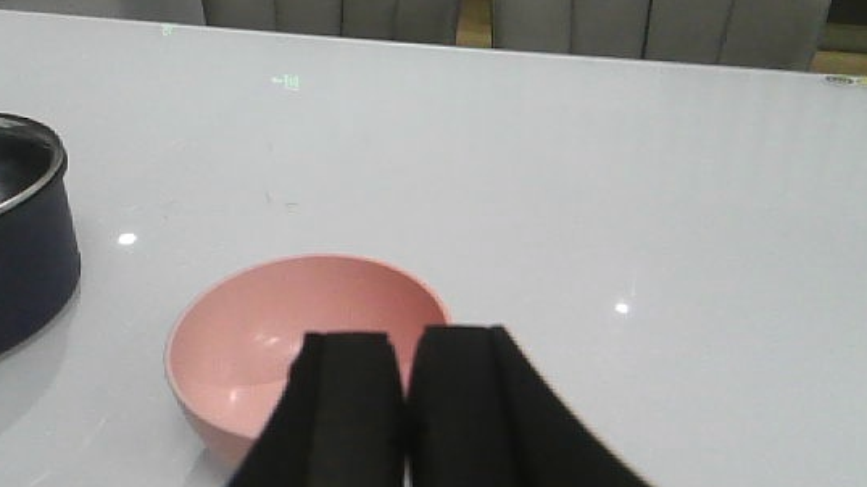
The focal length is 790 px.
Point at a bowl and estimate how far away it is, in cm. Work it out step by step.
Pixel: (236, 342)
Endpoints: (176, 394), (419, 282)
Span in pixels = √((419 - 176)² + (394 - 282)²) = 268 px
Physical span ≈ 13.0 cm
Depth = focal length × physical span / span in pixels = 790 × 13.0 / 268 = 38.3 cm
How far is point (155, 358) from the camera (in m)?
0.447
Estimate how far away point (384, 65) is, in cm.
86.4
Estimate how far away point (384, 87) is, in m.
0.807
